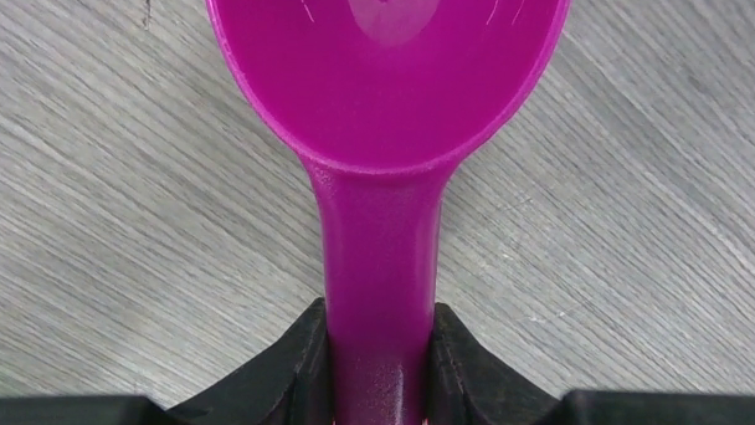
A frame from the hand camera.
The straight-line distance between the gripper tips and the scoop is 7.7 cm.
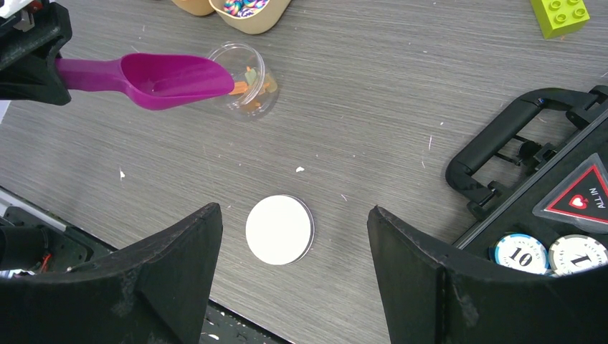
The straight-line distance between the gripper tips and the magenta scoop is 26.4 cm.
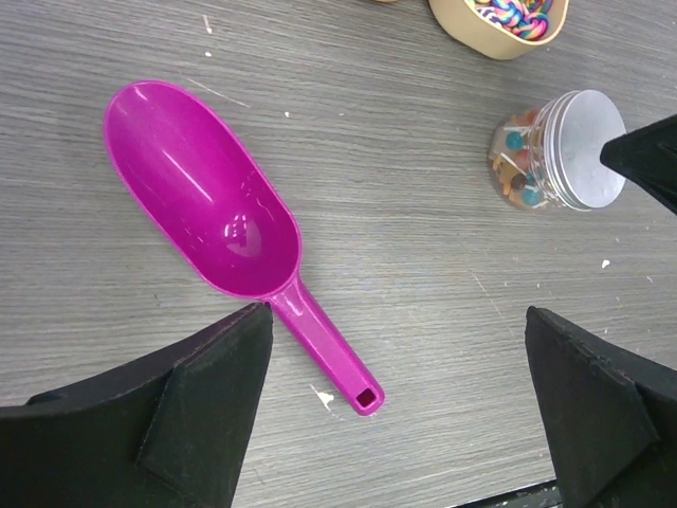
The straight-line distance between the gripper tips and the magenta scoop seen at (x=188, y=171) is 14.9 cm.
